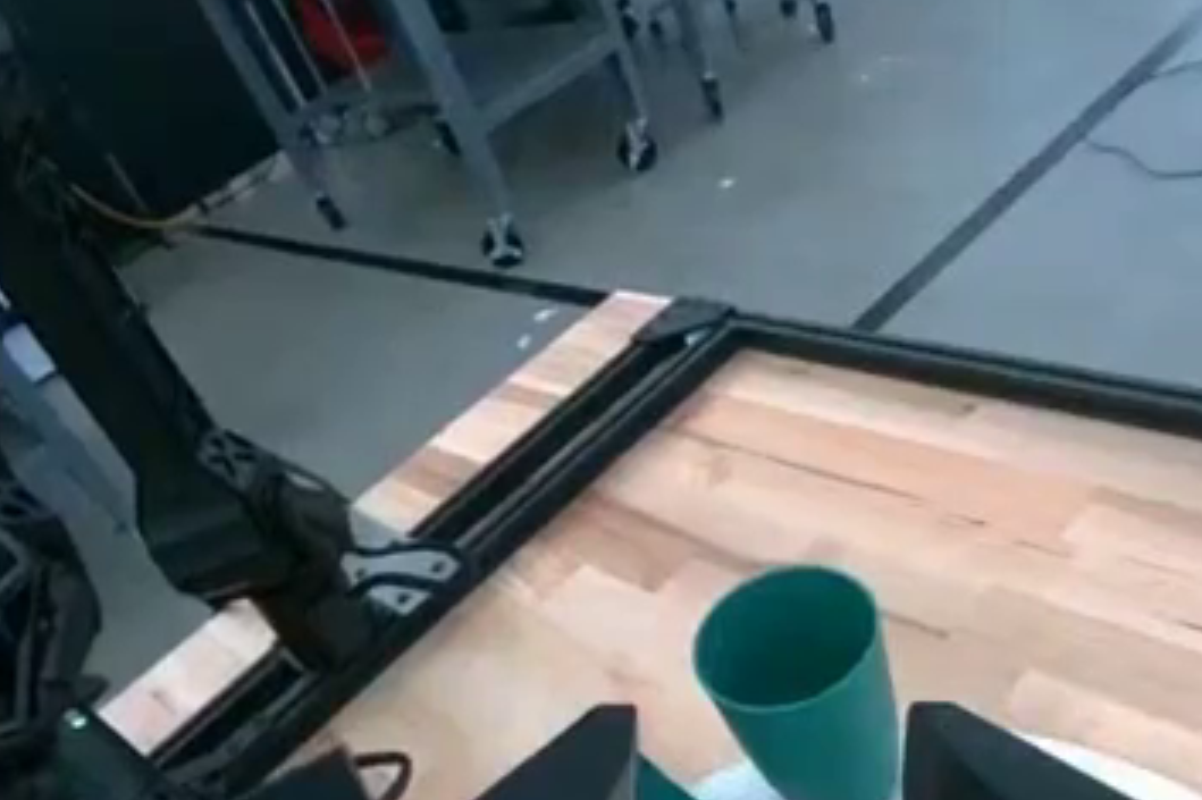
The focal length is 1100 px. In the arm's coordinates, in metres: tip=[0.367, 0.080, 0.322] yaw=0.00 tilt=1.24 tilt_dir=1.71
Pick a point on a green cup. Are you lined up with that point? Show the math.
Green cup: at (788, 638)
Where the gripper would land if lowered straight down: below the picture
Error right in the picture: about -0.054 m
Error up in the picture: about 0.270 m
Picture right, in the arm's axes = (cos(yaw), sin(yaw)) = (cos(0.00), sin(0.00)) = (1.000, 0.000)
Picture up, in the arm's axes = (-sin(yaw), cos(yaw)) = (0.000, 1.000)
Move = error right * picture right + error up * picture up = -0.054 * (1.000, 0.000) + 0.270 * (0.000, 1.000) = (-0.054, 0.270) m
Goal = tip + move = (0.367, 0.080) + (-0.054, 0.270) = (0.313, 0.350) m
Length of the move = sqrt((-0.054)^2 + 0.270^2) = 0.275 m
Lined up (within 0.02 m)? 0.275 >= 0.02, so no
